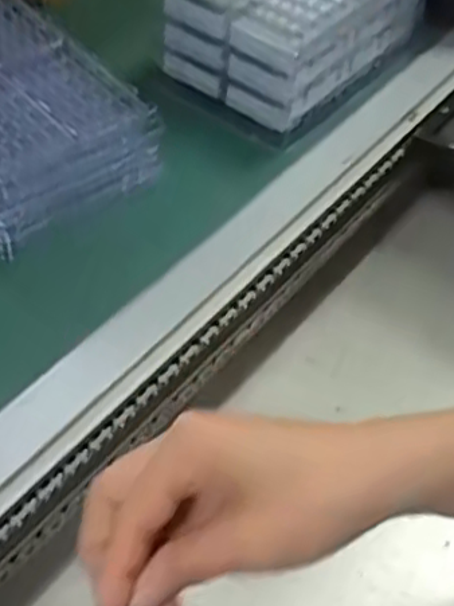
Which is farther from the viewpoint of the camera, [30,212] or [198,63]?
[198,63]

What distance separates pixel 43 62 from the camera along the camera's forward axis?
1.821ft

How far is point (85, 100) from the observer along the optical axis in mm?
535

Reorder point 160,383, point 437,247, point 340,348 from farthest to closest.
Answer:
point 437,247, point 340,348, point 160,383

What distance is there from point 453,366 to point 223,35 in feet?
0.930

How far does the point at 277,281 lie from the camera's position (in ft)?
1.702

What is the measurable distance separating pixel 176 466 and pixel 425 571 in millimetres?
254

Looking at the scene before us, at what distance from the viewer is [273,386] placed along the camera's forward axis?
590 mm

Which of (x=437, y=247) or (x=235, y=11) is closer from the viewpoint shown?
(x=235, y=11)

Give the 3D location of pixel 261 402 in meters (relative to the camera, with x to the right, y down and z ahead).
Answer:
(0.026, 0.075, 0.592)

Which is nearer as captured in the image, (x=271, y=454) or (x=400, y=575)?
(x=271, y=454)

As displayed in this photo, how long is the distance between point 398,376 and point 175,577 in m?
0.312

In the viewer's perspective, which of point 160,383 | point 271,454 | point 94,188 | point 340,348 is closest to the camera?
point 271,454

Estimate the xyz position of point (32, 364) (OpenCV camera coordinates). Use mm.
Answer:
(-165, 53, 669)

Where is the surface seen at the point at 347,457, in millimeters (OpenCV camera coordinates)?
(45, 58, 294)

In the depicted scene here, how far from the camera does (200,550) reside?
299 millimetres

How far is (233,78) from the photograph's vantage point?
584 millimetres

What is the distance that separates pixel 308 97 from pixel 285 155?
4.5 centimetres

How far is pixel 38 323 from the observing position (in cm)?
65.5

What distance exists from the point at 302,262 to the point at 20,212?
18.3cm

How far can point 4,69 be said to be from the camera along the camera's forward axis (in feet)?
1.794

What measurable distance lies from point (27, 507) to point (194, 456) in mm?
136

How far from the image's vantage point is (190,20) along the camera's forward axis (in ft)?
1.892
